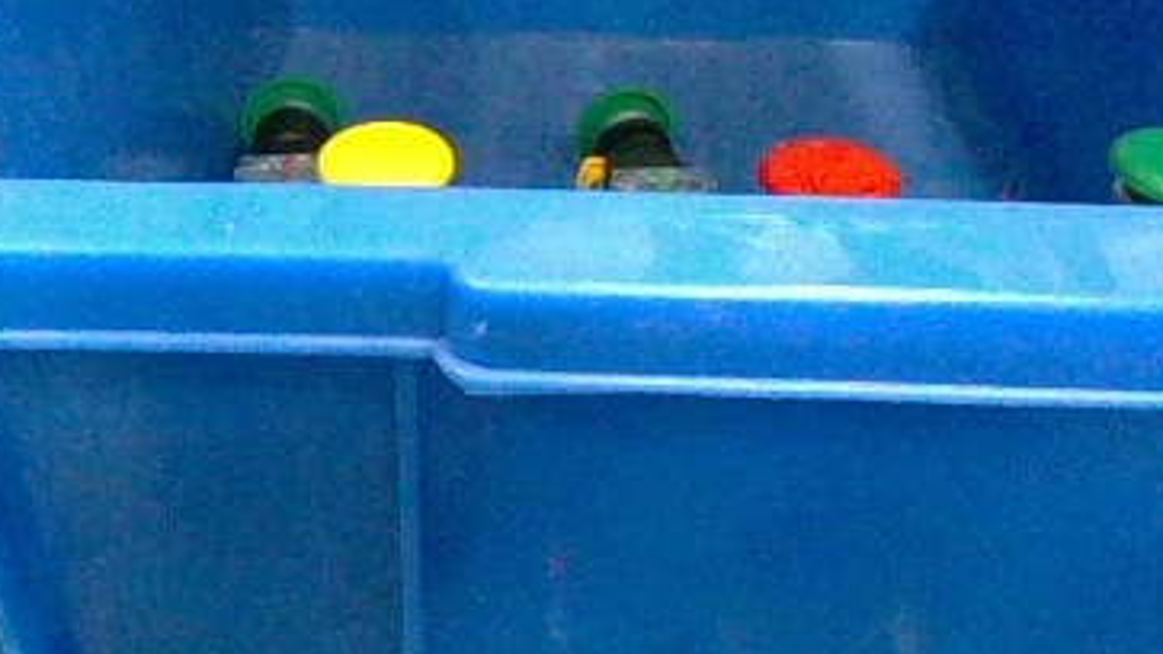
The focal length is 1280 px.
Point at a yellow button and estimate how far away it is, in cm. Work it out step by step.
Pixel: (370, 152)
Endpoints: (318, 153), (453, 153)
Span in the image = 453 - 318 = 135 px
Actual span: about 4.5 cm
Distance = focal length * actual span / span in the image = 1280 * 4.5 / 135 = 42.7 cm
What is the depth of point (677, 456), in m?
0.170
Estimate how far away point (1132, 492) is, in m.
0.171
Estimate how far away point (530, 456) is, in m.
0.172
